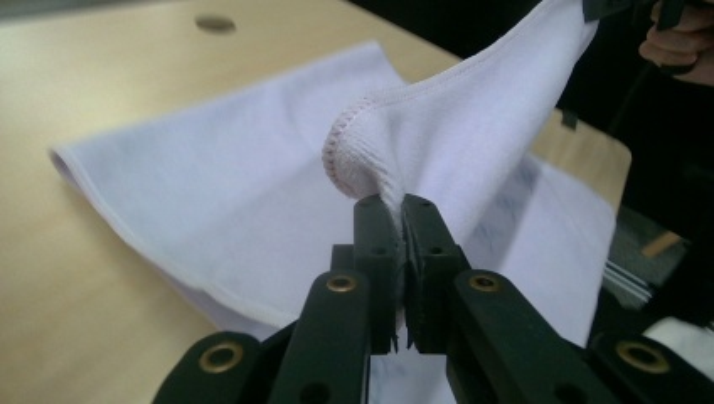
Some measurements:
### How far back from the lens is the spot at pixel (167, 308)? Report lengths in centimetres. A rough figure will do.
Its depth is about 22 centimetres.

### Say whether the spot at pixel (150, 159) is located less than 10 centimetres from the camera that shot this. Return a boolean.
false

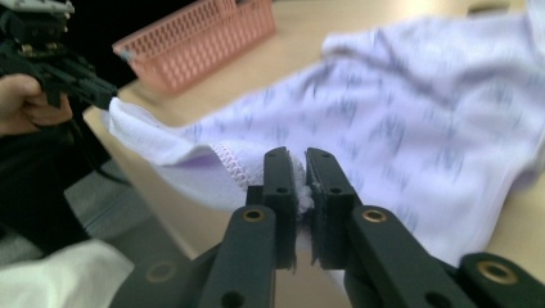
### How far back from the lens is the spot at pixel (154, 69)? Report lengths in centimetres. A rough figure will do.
Its depth is about 47 centimetres.

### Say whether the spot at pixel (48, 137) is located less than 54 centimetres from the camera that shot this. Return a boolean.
true

